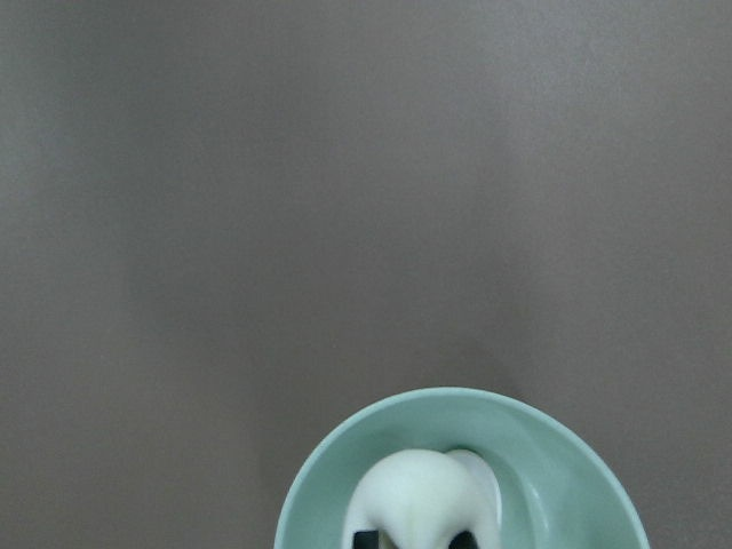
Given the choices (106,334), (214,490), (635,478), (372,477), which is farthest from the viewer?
(106,334)

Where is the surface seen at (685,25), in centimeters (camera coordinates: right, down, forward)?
(15.1, -11.8, 25.0)

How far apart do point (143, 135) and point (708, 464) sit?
1.051ft

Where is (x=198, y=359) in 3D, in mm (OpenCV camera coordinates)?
(-86, 44, 270)

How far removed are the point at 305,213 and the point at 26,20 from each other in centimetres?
21.7

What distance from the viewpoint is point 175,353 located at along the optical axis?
10.75 inches

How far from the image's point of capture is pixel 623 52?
0.254 metres

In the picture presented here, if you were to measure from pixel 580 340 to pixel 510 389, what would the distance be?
3.9 centimetres

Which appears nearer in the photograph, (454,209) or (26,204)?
(454,209)

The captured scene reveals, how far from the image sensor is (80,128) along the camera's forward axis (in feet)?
0.984

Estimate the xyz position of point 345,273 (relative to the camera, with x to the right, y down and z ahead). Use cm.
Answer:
(-1.1, 0.1, 26.3)

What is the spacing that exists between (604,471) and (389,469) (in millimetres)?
76

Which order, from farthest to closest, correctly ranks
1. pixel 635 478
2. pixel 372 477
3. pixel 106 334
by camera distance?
1. pixel 106 334
2. pixel 635 478
3. pixel 372 477

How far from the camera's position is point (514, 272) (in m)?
0.250

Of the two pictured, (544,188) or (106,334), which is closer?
(544,188)

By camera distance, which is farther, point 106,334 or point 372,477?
point 106,334

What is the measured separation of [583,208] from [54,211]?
11.07 inches

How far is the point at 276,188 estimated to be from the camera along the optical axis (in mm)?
275

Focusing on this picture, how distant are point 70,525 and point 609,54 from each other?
359mm

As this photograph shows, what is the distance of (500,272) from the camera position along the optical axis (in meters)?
0.251

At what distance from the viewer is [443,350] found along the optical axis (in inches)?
9.87

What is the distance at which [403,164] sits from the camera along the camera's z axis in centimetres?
26.5

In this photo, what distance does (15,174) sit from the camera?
304mm
